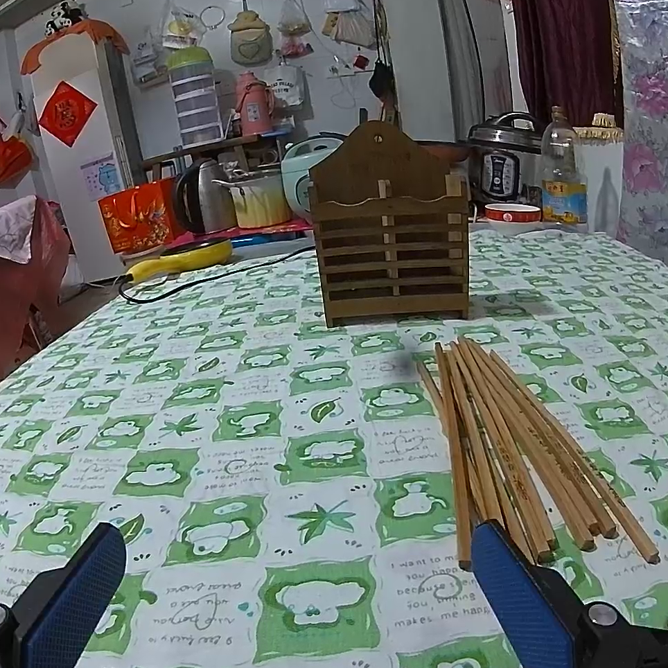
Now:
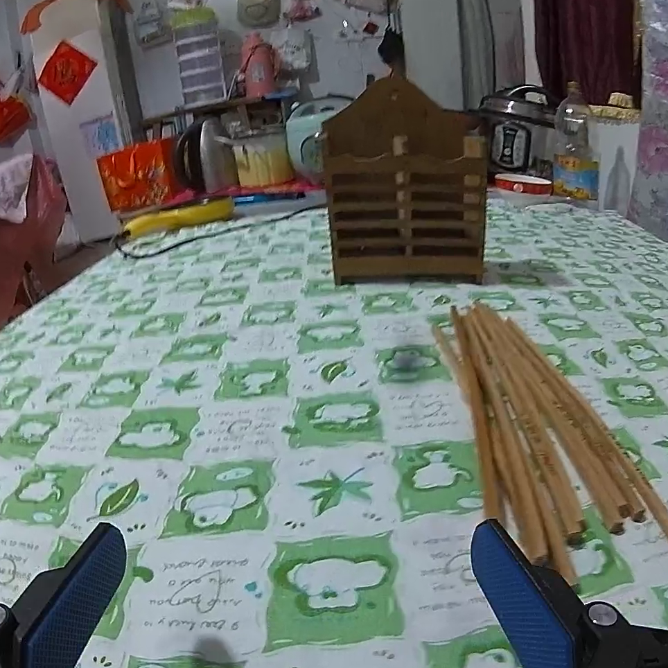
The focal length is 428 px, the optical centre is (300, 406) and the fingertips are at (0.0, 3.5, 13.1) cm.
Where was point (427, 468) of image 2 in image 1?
[405, 498]
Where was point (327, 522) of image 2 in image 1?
[312, 549]
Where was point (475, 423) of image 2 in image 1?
[452, 455]
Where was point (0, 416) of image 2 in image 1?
[13, 457]
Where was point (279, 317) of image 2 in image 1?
[274, 360]
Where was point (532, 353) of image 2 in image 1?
[512, 383]
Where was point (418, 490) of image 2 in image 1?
[397, 519]
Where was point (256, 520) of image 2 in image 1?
[249, 549]
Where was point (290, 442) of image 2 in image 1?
[281, 478]
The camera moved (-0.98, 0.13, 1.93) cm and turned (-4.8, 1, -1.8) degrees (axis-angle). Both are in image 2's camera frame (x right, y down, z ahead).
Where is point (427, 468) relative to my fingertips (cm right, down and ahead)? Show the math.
Match in image 1: (405, 498)
Lens distortion: small
Without the rotation = (405, 498) rotated by (4.8, -1, 1.8) degrees = (393, 464)
Disparity in x = 393 - 427 = -34 px
Pixels from centre = 393 - 300 = 93 px
Depth = (focal length * move right - pixels from centre * move ahead) / disparity = (428 * (-0.98) - 93 * 1.93) / (-34) = (-419.44 - 179.49) / (-34) = -598.93 / (-34) = 17.6 cm
Right of the camera ≈ 5.4 cm
Down from the camera ≈ 2.6 cm
From the fingertips = (right, down, depth) - fingertips = (5.4, 2.6, 17.6) - (0.0, 3.5, 13.1) = (5.4, -0.9, 4.5) cm
Between the fingers? no
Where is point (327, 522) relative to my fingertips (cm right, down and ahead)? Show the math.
Match in image 1: (312, 549)
Lens distortion: small
Without the rotation = (312, 549) rotated by (4.8, -1, 1.8) degrees = (300, 510)
Disparity in x = 300 - 327 = -27 px
Pixels from centre = 300 - 300 = 0 px
Depth = (focal length * move right - pixels from centre * move ahead) / disparity = (428 * (-0.98) - 0 * 1.93) / (-27) = (-419.44 - 0) / (-27) = -419.44 / (-27) = 15.5 cm
Right of the camera = (x - centre x) * depth / focal length = (327 - 300) * 15.5 / 428 = 1.0 cm
Down from the camera = (y - centre y) * depth / focal length = (522 - 406) * 15.5 / 428 = 4.2 cm
From the fingertips = (right, down, depth) - fingertips = (1.0, 4.2, 15.5) - (0.0, 3.5, 13.1) = (1.0, 0.7, 2.4) cm
Between the fingers? no
